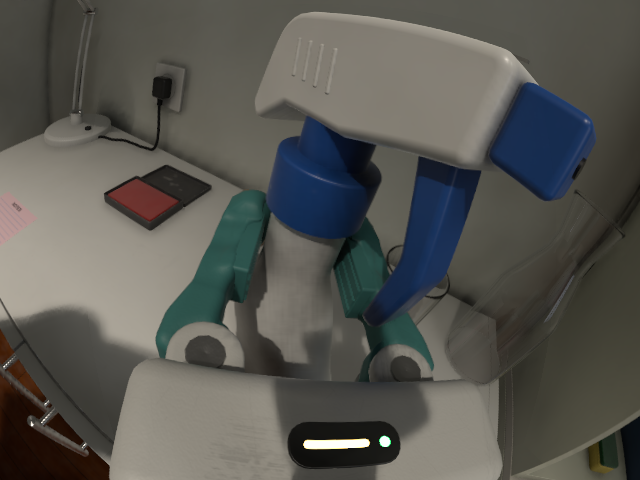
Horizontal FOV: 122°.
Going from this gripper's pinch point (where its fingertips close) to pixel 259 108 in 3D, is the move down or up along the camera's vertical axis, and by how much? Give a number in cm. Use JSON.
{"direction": "up", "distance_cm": 4.0}

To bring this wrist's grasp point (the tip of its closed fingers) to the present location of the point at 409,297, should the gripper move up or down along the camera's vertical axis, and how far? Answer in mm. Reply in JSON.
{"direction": "down", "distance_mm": 19}

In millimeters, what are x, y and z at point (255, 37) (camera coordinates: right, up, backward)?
(-96, 301, -370)

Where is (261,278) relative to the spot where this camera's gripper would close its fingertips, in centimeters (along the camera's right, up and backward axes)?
(-1.3, -2.0, 1.5)

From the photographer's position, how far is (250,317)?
0.112 meters

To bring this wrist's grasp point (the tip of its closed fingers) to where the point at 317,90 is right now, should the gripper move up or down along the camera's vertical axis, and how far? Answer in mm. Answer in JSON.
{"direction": "up", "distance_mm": 32}

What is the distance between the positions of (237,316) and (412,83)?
0.358 feet

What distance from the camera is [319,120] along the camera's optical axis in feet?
0.238

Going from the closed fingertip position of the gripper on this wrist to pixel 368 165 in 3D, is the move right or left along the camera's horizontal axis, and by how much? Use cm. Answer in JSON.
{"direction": "right", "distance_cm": 2.3}

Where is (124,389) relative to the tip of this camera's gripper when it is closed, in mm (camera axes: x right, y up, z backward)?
(-165, -139, -82)

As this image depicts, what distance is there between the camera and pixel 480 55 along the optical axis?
0.036 meters

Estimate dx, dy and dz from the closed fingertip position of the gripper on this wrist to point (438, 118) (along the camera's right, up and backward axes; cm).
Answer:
(2.8, 1.4, 7.7)

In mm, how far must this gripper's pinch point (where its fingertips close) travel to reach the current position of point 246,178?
412

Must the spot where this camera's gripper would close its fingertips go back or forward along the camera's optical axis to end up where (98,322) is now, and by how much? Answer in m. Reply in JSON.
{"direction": "forward", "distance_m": 0.118}

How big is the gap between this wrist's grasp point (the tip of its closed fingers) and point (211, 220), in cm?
32.9

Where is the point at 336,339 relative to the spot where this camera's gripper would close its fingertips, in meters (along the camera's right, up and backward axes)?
(0.027, -0.118, -0.201)

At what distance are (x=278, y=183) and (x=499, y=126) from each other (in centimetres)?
5.9

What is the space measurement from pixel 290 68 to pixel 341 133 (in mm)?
31

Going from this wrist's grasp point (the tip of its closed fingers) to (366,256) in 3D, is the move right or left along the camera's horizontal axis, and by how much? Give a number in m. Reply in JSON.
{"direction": "right", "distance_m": 0.025}

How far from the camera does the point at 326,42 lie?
0.210 ft
